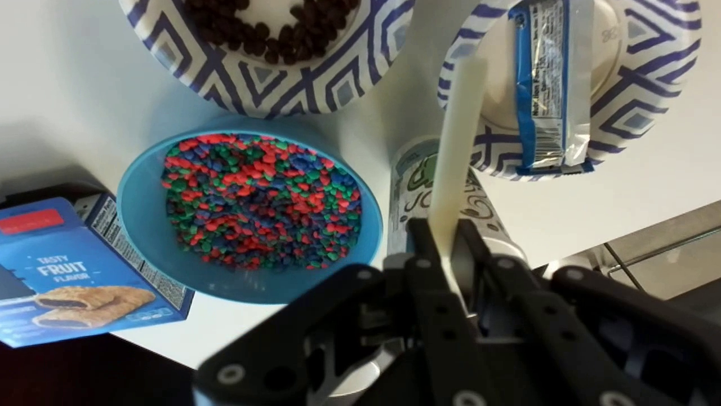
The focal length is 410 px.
Q1. Guess how far the spot at <200, 82> is from the lens.
A1. 0.238 metres

Q2. How far is it from the spot at <359, 77> over to the spot at <253, 158>?
A2. 0.091 metres

Q3. Looking at this photo, what's the depth of the spot at <13, 334>?
A3. 0.397 metres

Q4. Where along the depth axis is the spot at <253, 158>, counting from the camera?
A4. 0.278 metres

Q5. camera to the spot at <25, 64> distance pls
A5. 0.261 metres

Q6. How distant is the spot at <200, 82> from the spot at <13, 334>?
A6. 0.349 metres

